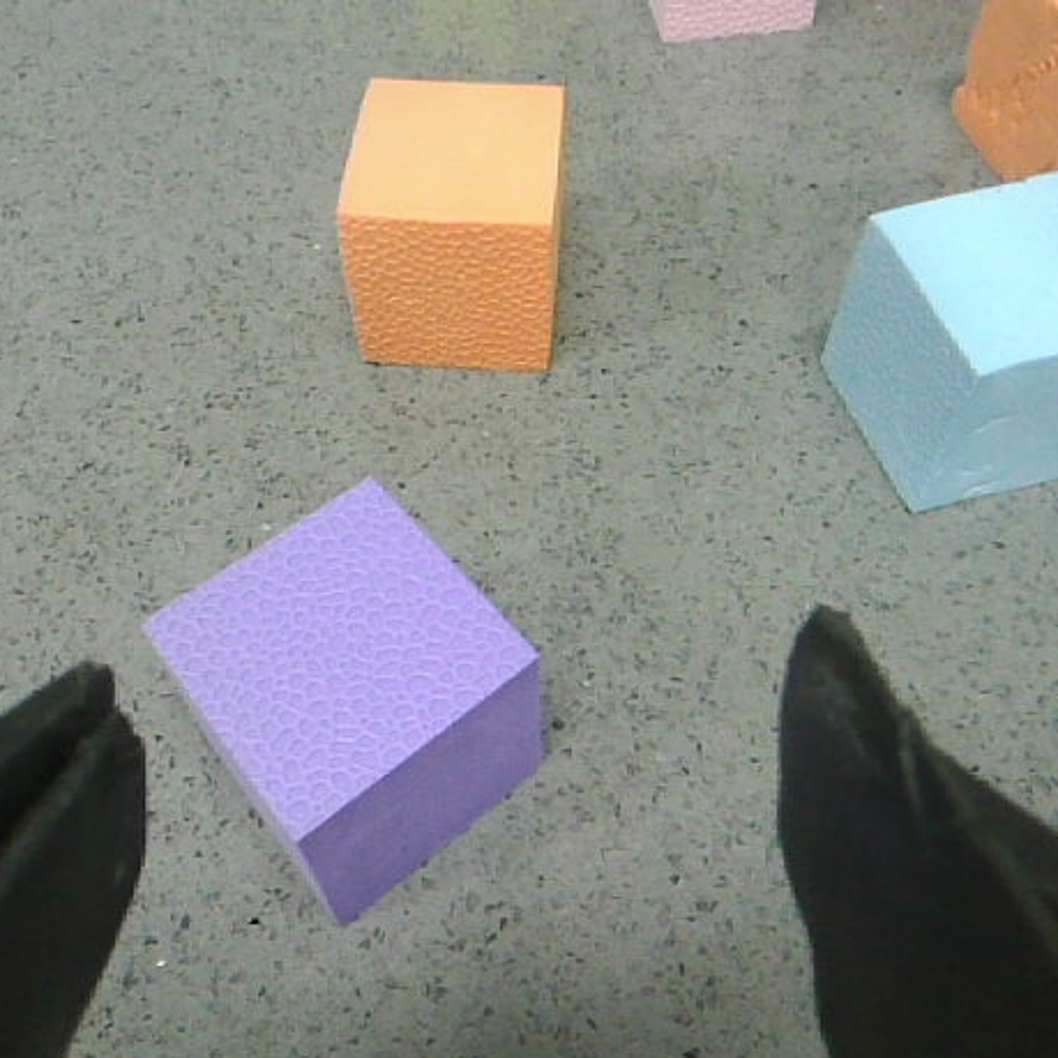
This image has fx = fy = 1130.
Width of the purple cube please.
Approx. 61 mm
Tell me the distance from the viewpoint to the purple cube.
Approx. 226 mm
